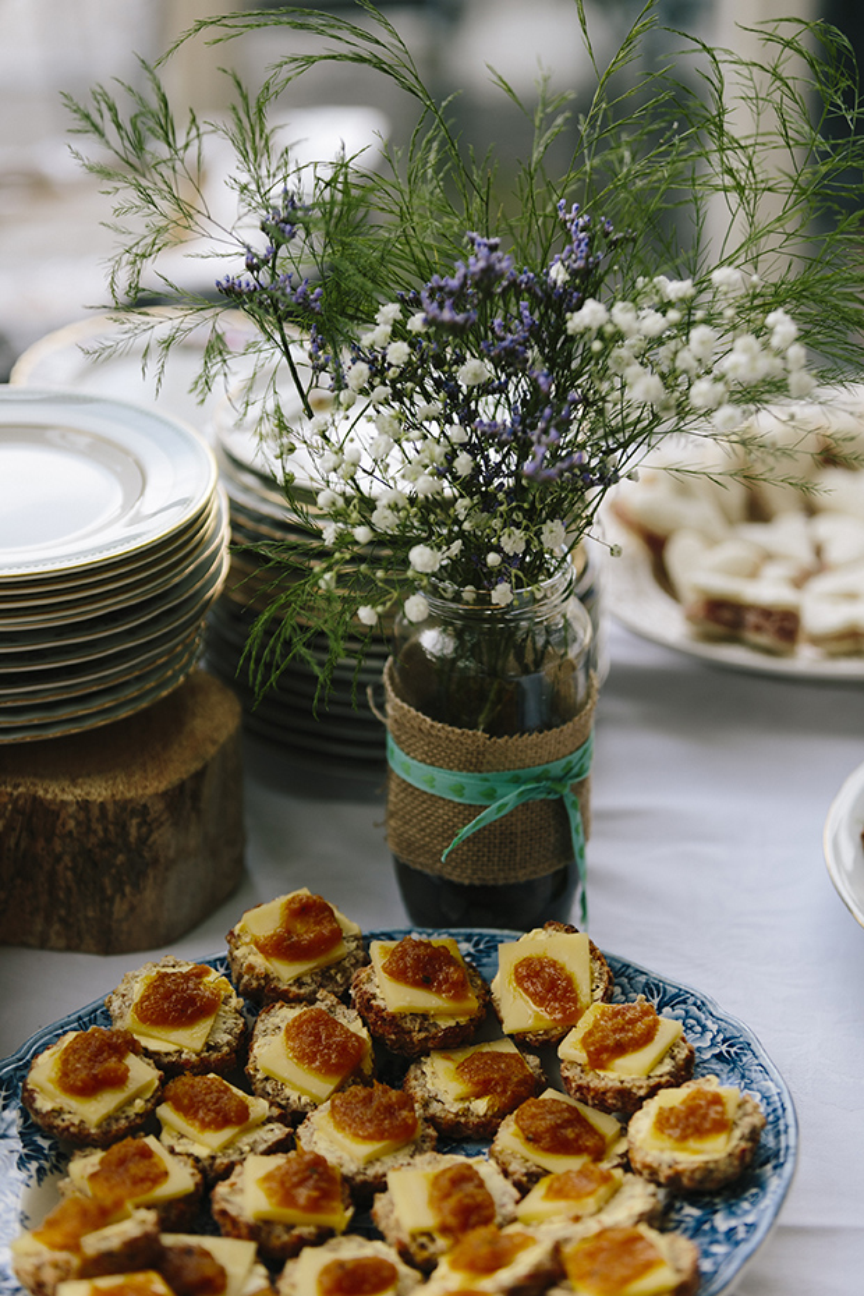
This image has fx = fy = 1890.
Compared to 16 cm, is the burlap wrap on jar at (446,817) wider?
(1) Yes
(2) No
(2)
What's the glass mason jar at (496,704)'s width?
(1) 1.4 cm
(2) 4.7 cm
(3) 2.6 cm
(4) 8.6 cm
(4)
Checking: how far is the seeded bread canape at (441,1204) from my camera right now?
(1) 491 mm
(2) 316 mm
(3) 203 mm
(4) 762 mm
(4)
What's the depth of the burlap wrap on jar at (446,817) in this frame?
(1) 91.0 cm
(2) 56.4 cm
(1)
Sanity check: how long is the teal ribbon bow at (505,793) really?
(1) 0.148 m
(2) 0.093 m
(2)
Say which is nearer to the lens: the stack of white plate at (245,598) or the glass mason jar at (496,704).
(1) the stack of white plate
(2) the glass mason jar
(2)
